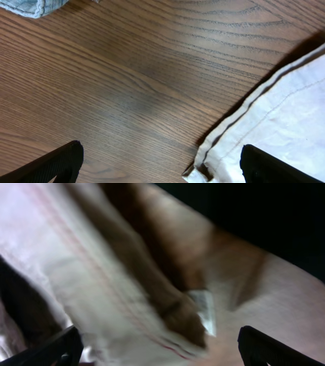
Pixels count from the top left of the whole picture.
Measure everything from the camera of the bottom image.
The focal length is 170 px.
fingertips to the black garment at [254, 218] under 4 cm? No.
